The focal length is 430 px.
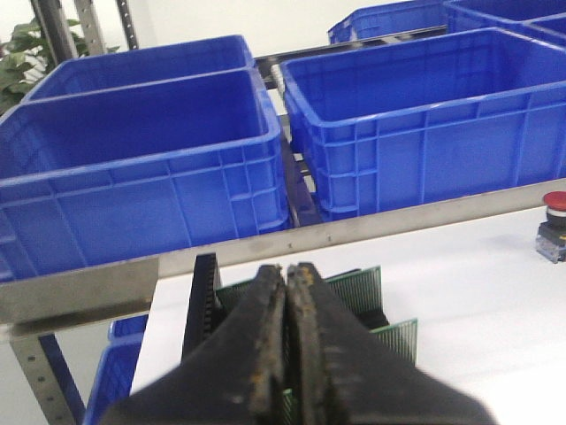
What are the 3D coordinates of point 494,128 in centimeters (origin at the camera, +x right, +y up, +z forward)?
(28.0, 8.5, 58.0)

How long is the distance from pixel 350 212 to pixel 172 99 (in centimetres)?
39.8

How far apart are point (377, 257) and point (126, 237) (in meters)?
0.332

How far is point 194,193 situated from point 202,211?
3.0 centimetres

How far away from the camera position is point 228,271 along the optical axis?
59.3 centimetres

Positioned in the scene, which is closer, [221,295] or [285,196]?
[221,295]

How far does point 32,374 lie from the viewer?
0.780 metres

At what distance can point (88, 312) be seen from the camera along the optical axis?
0.617 m

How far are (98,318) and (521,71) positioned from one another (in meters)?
0.809

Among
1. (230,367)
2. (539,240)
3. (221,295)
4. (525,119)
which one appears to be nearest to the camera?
(230,367)

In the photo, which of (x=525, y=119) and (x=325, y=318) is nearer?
(x=325, y=318)

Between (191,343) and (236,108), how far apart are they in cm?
55.2

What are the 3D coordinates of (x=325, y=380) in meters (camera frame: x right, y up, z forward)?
(0.007, -0.030, 0.071)

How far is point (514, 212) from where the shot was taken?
0.635m

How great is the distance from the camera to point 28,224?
1.776 ft

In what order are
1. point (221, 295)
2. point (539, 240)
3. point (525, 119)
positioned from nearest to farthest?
point (221, 295) → point (539, 240) → point (525, 119)

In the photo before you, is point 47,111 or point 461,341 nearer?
point 461,341

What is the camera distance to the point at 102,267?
0.578 meters

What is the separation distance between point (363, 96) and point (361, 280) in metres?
0.540

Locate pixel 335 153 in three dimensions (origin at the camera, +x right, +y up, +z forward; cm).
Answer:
(6.7, 5.1, 56.0)

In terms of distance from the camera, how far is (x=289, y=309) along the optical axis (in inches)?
4.43

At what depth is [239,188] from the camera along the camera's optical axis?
0.563 m

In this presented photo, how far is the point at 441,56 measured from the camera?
836mm
